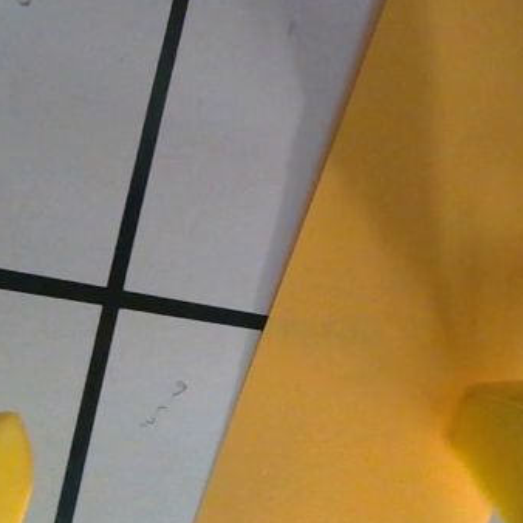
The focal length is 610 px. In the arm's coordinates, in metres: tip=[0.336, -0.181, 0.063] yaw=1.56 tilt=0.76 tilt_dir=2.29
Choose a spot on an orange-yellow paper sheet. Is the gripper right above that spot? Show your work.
Orange-yellow paper sheet: at (417, 288)
Spot straight below the gripper: (148, 377)
Gap right in the picture ≈ 0.084 m
Gap up in the picture ≈ 0.016 m
Picture right, in the arm's axes = (cos(yaw), sin(yaw)) = (cos(1.56), sin(1.56)) = (0.011, 1.000)
Picture up, in the arm's axes = (-sin(yaw), cos(yaw)) = (-1.000, 0.011)
Move = gap right * picture right + gap up * picture up = 0.084 * (0.011, 1.000) + 0.016 * (-1.000, 0.011) = (-0.015, 0.084) m
Target = tip + move = (0.336, -0.181) + (-0.015, 0.084) = (0.321, -0.097) m
Length of the move = sqrt((-0.015)^2 + 0.084^2) = 0.085 m
Lined up (within 0.02 m)? 0.085 >= 0.02, so no
